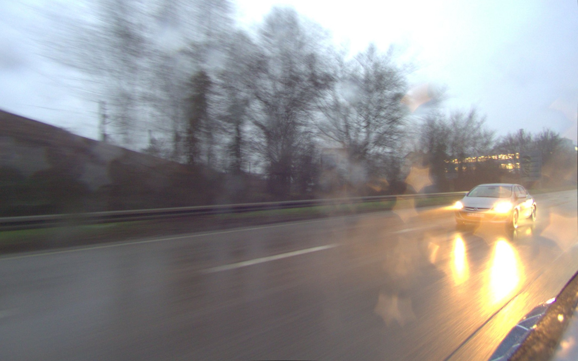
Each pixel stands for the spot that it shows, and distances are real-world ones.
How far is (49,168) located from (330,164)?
17.2 m

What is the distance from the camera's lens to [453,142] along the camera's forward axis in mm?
32449

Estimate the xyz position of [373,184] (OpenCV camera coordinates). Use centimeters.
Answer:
(737, 58, 2490)

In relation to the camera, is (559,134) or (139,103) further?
(559,134)

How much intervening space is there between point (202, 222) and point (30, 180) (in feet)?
17.8

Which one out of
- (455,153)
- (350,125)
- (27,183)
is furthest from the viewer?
(455,153)

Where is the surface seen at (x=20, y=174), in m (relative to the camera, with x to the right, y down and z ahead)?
(-9.21, -0.09, 10.40)

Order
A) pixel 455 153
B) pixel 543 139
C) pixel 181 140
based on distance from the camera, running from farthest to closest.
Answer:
pixel 543 139 > pixel 455 153 > pixel 181 140

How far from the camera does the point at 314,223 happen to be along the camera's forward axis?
10.6 metres

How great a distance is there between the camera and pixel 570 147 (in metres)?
63.7

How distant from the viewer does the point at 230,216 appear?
1199 cm

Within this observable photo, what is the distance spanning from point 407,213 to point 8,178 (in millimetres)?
15960

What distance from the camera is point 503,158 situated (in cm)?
3987

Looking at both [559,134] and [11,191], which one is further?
[559,134]

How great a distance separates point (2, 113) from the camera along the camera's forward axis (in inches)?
616

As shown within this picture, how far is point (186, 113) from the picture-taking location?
13.1 m

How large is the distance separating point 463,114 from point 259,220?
34168 mm

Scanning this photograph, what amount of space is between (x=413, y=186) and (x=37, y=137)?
26.9 meters

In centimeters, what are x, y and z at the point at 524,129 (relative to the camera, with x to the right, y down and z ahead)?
(5215, -990, 6503)

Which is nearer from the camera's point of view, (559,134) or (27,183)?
(27,183)

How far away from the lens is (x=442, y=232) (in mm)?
8634

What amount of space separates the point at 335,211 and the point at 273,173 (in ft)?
17.7

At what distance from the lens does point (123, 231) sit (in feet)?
27.8
